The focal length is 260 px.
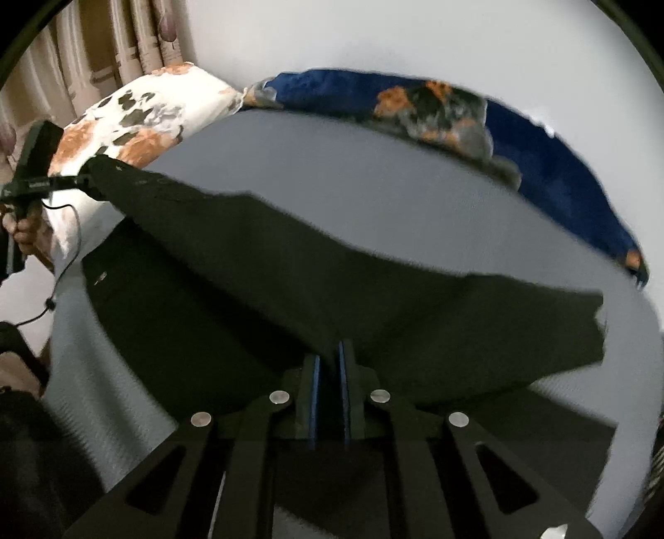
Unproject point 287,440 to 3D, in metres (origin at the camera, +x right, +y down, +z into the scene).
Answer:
(-0.013, 0.047, 0.065)

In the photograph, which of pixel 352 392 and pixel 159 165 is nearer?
pixel 352 392

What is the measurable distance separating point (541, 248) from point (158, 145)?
0.774 meters

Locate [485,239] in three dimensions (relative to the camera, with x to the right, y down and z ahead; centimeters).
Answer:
(19.2, -5.3, 27.1)

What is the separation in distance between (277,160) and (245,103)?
0.352 m

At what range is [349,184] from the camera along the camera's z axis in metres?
0.329

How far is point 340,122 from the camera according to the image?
452 mm

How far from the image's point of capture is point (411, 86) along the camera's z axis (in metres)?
0.332

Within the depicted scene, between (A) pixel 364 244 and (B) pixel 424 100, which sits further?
(B) pixel 424 100

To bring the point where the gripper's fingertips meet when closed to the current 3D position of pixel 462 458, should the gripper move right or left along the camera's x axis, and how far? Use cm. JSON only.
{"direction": "right", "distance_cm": 3.4}

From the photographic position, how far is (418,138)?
385 millimetres

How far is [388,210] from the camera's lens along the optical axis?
0.975ft

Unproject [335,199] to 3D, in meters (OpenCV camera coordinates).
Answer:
(0.008, -0.104, 0.311)

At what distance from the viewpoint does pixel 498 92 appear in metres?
0.285

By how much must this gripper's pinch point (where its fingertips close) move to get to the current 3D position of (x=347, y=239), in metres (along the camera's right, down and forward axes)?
(0.019, -0.083, 0.143)

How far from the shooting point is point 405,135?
15.65 inches

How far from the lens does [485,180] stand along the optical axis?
1.117ft

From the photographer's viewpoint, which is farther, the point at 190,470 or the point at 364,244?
the point at 364,244

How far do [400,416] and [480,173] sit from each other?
16.96 inches

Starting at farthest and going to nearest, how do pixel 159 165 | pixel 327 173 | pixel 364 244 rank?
pixel 159 165, pixel 327 173, pixel 364 244

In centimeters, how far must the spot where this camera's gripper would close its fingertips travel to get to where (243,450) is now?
8.0

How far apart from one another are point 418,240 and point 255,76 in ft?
2.354

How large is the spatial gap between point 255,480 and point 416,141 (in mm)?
499

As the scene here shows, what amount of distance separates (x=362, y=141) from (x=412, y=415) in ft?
1.457

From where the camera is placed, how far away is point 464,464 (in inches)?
1.81

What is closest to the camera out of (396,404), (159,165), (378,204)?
(396,404)

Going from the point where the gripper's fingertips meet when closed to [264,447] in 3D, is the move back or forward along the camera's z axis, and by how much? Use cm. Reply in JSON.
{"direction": "back", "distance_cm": 7.3}
